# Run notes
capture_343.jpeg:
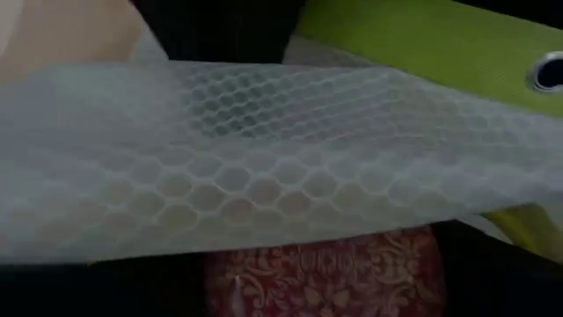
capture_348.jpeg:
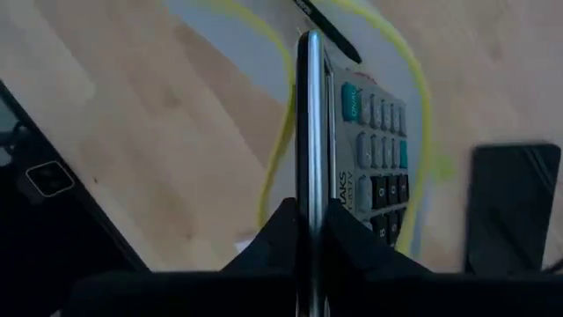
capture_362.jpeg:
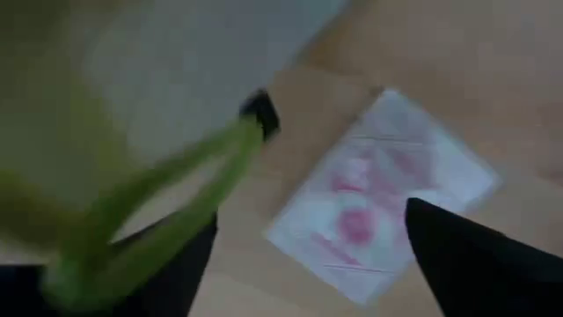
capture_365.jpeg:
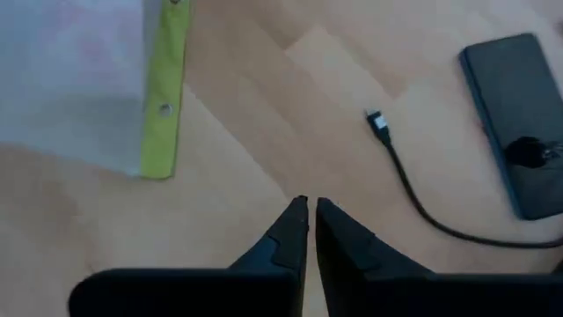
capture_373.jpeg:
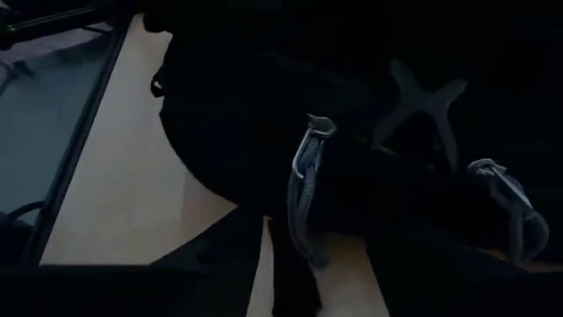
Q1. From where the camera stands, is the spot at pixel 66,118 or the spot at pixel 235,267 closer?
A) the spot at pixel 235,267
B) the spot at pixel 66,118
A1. A

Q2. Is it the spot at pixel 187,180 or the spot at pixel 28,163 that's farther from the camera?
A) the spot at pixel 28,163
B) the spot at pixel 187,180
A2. A

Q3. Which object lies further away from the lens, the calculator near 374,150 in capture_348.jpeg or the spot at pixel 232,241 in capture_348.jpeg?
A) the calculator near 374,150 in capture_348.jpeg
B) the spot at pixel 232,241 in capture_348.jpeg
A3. B

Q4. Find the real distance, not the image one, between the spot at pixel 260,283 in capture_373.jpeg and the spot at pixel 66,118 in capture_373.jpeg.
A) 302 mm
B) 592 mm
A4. A

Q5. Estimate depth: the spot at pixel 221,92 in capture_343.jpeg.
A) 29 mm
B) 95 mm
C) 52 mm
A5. B

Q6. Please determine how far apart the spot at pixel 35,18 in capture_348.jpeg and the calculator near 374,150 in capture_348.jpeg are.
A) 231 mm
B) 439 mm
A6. B

